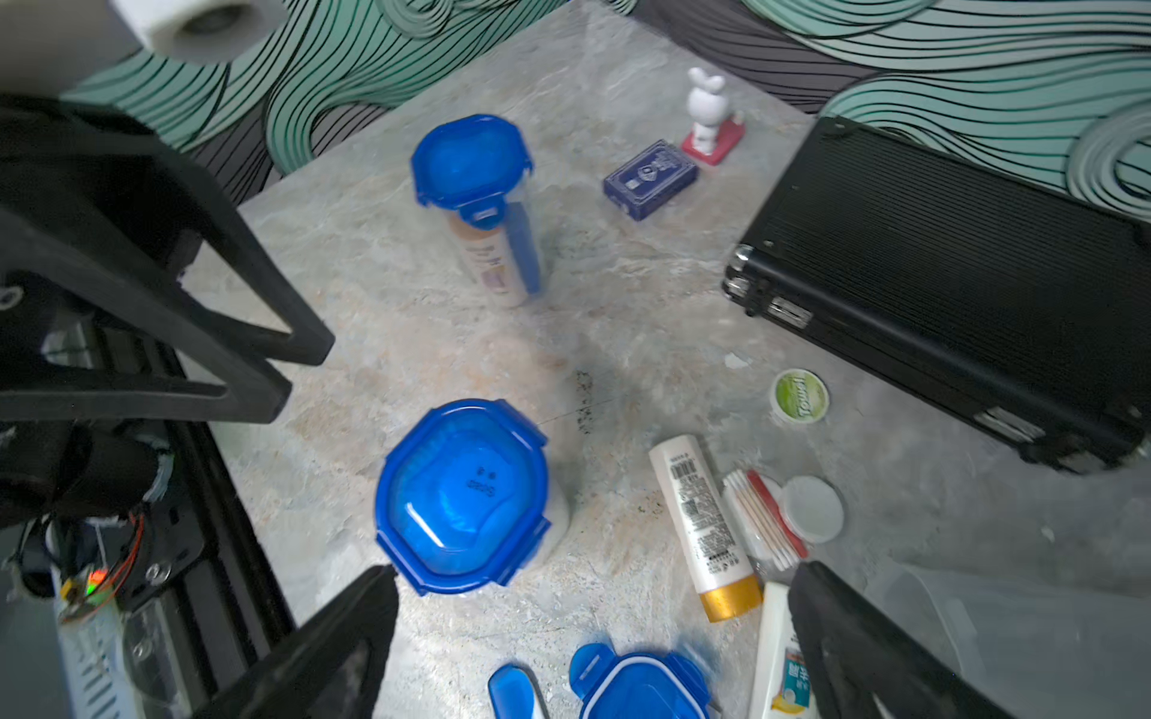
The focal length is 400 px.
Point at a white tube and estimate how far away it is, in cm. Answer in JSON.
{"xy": [725, 582], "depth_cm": 28.4}
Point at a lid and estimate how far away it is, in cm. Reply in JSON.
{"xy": [461, 495], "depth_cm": 19.8}
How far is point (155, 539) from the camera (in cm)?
33.3
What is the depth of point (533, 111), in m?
0.54
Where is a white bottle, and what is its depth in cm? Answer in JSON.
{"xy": [781, 690], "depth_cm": 27.5}
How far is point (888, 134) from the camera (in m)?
0.39
